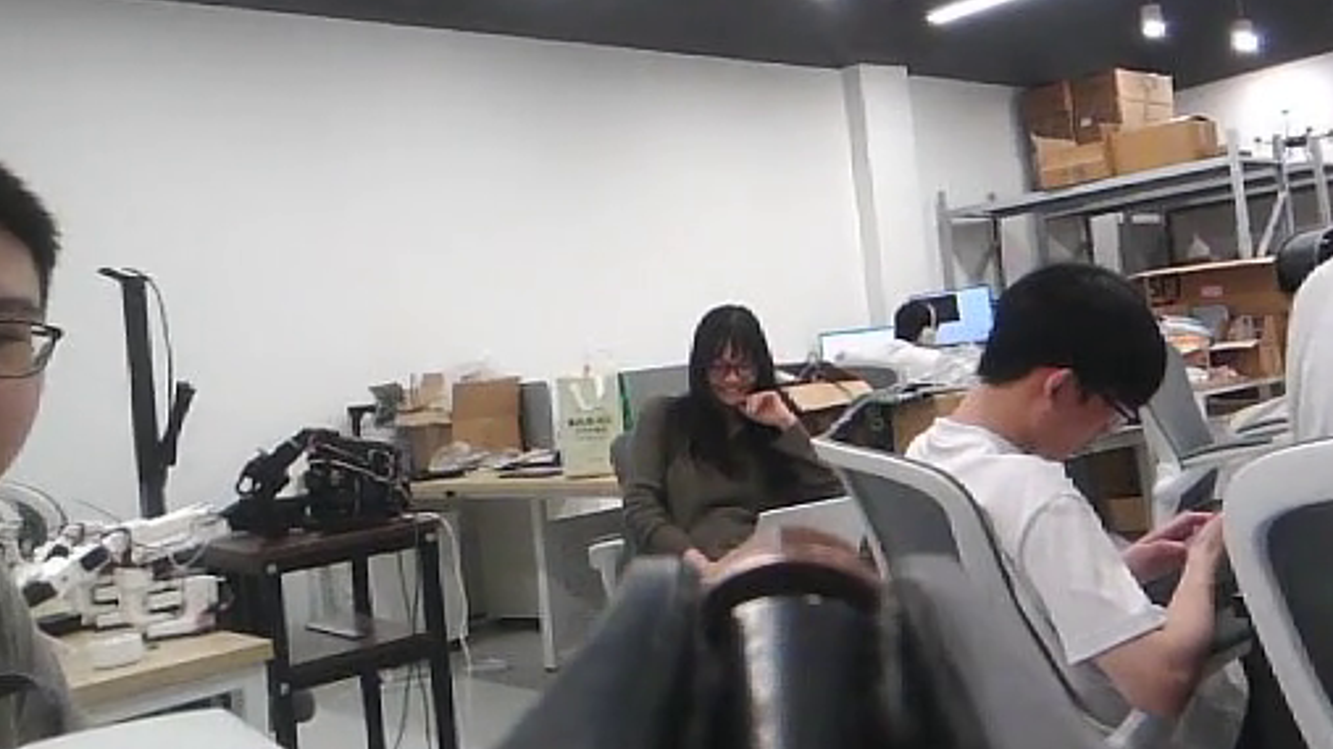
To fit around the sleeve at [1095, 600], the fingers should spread 0.12 meters.
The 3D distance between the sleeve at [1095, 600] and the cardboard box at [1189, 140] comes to 5.85 meters.
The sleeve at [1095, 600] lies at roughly 1.66 meters from the camera.
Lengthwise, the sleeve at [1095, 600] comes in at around 0.20 meters.
